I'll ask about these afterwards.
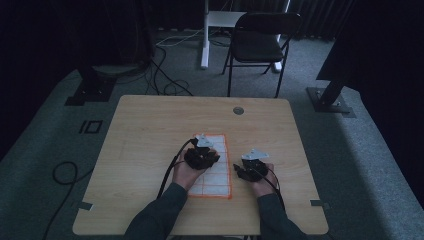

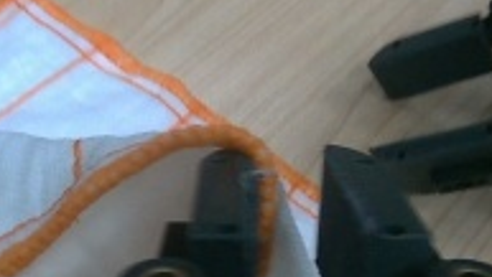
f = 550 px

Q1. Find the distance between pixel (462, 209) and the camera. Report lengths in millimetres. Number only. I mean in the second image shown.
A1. 195

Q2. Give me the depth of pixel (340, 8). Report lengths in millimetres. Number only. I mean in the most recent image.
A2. 244

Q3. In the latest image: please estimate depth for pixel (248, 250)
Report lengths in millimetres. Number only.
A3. 77

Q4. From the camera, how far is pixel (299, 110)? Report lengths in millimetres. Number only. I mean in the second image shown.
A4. 209

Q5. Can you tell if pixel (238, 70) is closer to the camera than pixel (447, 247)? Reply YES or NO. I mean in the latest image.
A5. NO

